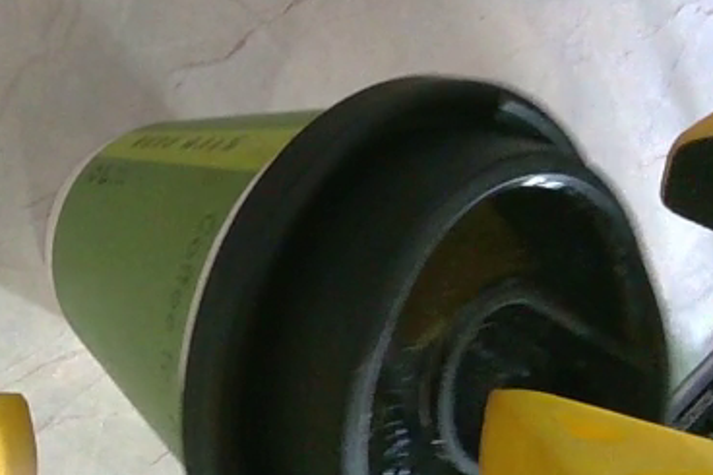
[request] Which is nearer the right edge of the frame, the lid or the cup?
[reply] The lid
[request] Suppose this photo were printed on window glass so it reads correctly from indoors. Seen from indoors, is the cup to the right or left of the lid?
[reply] Left
